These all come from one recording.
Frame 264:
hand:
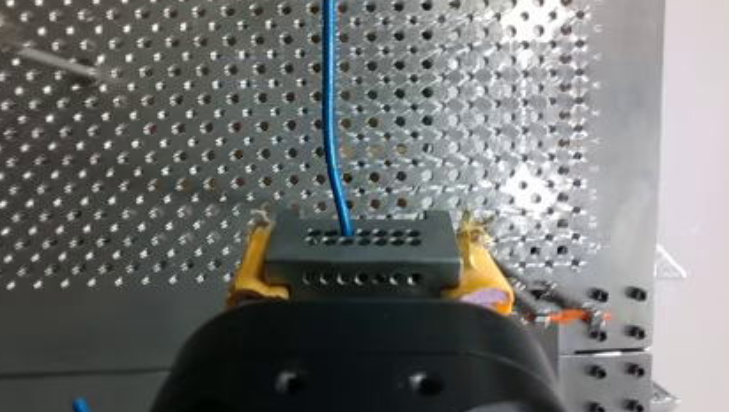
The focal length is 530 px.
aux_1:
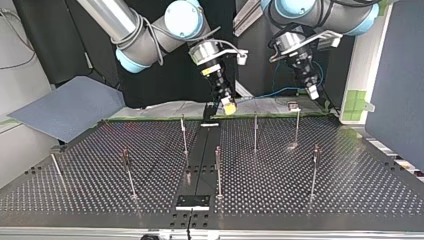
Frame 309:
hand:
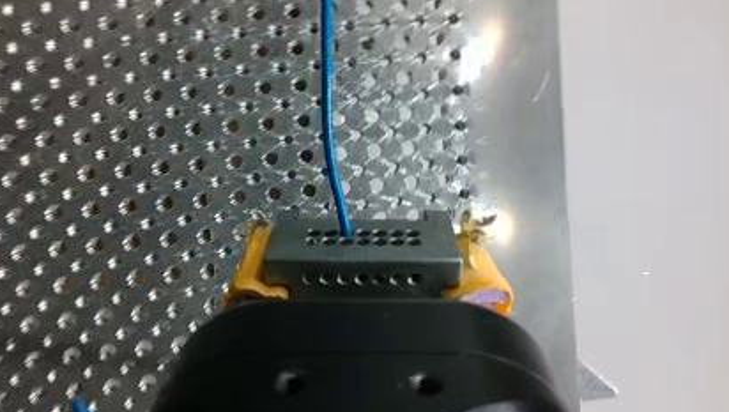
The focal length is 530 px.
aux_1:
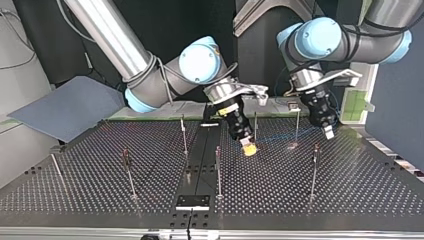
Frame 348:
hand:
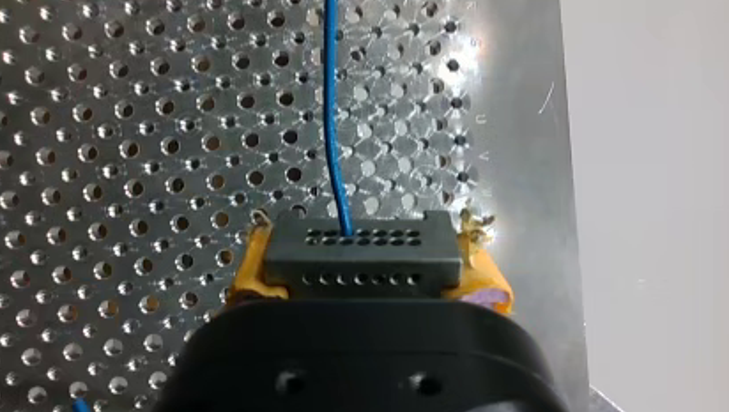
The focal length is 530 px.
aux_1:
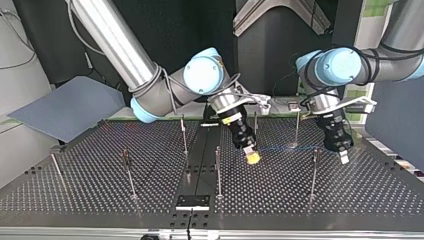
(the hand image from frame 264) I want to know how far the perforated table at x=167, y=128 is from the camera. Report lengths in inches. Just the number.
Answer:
15.1
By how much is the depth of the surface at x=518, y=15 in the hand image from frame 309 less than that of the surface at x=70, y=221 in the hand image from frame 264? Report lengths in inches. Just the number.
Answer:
3.1
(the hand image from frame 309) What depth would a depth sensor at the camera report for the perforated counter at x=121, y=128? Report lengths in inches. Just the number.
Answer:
11.6
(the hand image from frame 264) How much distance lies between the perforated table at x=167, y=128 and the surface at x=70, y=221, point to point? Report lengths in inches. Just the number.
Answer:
3.9
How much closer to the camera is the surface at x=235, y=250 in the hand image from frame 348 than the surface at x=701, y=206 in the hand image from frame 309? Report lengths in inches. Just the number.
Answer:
2.6
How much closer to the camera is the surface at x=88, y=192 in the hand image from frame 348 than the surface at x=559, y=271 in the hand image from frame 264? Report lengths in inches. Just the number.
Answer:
5.3
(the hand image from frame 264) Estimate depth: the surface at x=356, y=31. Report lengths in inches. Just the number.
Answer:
15.0
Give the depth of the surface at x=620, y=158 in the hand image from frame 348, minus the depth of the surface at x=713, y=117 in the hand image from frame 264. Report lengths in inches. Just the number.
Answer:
-3.9
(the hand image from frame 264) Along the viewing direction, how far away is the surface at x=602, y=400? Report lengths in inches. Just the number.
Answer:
16.3
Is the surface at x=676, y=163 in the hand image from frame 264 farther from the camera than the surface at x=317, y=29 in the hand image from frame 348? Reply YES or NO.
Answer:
YES
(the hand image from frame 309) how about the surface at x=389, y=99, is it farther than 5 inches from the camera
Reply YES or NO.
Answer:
YES
